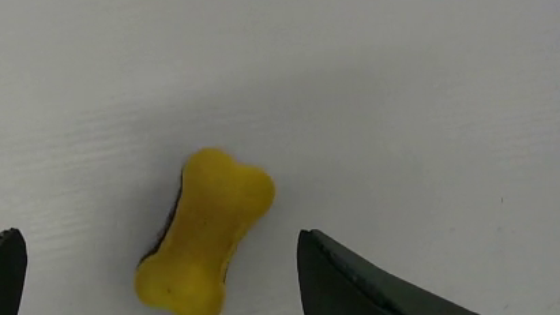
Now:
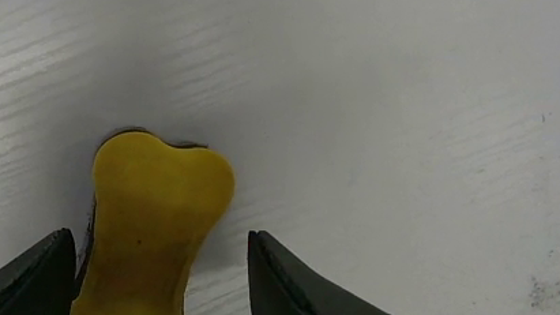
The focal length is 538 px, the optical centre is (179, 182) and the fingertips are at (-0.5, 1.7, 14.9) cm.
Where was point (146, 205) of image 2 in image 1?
[214, 197]
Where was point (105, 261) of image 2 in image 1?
[179, 231]
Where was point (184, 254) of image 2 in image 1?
[233, 237]
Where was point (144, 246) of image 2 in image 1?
[207, 226]
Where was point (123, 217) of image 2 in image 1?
[197, 203]
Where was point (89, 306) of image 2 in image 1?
[163, 261]
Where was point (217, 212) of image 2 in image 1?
[260, 212]
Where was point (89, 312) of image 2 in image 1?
[161, 266]
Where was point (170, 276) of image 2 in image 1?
[221, 251]
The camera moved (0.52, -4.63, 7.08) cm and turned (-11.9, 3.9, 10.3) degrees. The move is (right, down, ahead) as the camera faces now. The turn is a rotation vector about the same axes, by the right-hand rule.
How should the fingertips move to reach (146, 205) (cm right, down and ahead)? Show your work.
In image 1: (214, 197)
Lens distortion: small
With the camera's turn undone = (214, 197) rotated by (11.9, -3.9, -10.3) degrees = (170, 82)
Shift in y = 82 - 205 = -123 px
Pixels from centre = 82 - 182 = -100 px
Depth = (focal length · move down - pixels from centre · move ahead) / shift = (538 · (-4.63) - (-100) · 7.08) / (-123) = (-2490.94 - (-708)) / (-123) = -1782.94 / (-123) = 14.5 cm
Right of the camera = (x - centre x) · depth / focal length = (146 - 179) · 14.5 / 538 = -0.9 cm
Down from the camera = (y - centre y) · depth / focal length = (205 - 182) · 14.5 / 538 = 0.6 cm
Offset = (right, down, depth) - fingertips = (-0.9, 0.6, 14.5) - (-0.5, 1.7, 14.9) = (-0.4, -1.1, -0.4) cm
Between the fingers? maybe
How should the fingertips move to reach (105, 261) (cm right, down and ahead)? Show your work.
In image 1: (179, 231)
Lens distortion: small
With the camera's turn undone = (179, 231) rotated by (11.9, -3.9, -10.3) degrees = (141, 122)
Shift in y = 122 - 261 = -139 px
Pixels from centre = 122 - 182 = -60 px
Depth = (focal length · move down - pixels from centre · move ahead) / shift = (538 · (-4.63) - (-60) · 7.08) / (-139) = (-2490.94 - (-424.8)) / (-139) = -2066.14 / (-139) = 14.9 cm
Right of the camera = (x - centre x) · depth / focal length = (105 - 179) · 14.9 / 538 = -2.0 cm
Down from the camera = (y - centre y) · depth / focal length = (261 - 182) · 14.9 / 538 = 2.2 cm
Offset = (right, down, depth) - fingertips = (-2.0, 2.2, 14.9) - (-0.5, 1.7, 14.9) = (-1.5, 0.5, 0.0) cm
Between the fingers? yes
